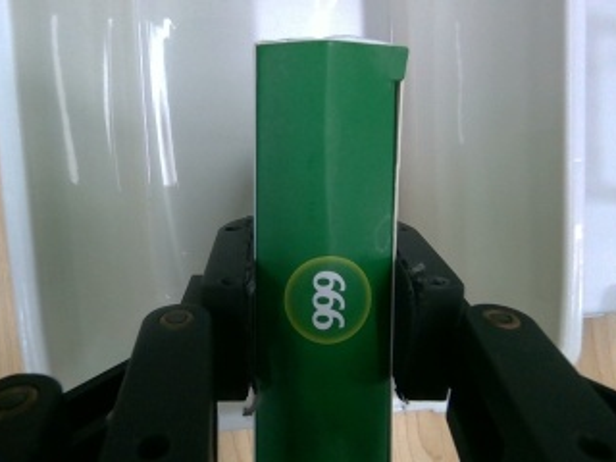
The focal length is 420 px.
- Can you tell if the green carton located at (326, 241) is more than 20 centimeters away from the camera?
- Nope
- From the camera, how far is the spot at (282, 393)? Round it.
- 9 centimeters
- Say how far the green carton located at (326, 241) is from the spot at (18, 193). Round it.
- 9 centimeters
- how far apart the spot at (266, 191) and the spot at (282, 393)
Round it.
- 4 centimeters
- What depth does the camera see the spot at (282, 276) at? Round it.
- 8 centimeters
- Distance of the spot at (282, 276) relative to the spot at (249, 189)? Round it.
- 17 centimeters
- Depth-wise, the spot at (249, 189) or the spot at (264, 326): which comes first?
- The spot at (264, 326)
